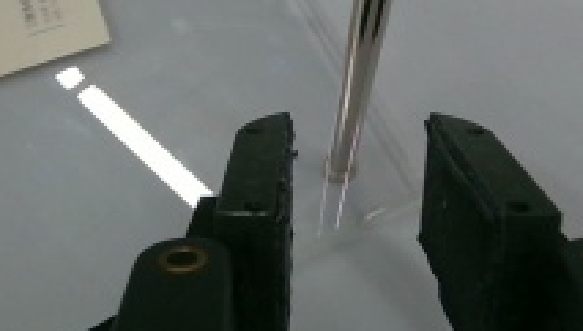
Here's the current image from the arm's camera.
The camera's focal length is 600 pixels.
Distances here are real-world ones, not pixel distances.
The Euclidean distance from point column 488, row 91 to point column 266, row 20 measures 63 mm.
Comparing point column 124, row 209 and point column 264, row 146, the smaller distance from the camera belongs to point column 264, row 146.
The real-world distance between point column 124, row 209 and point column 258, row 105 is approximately 41 mm.
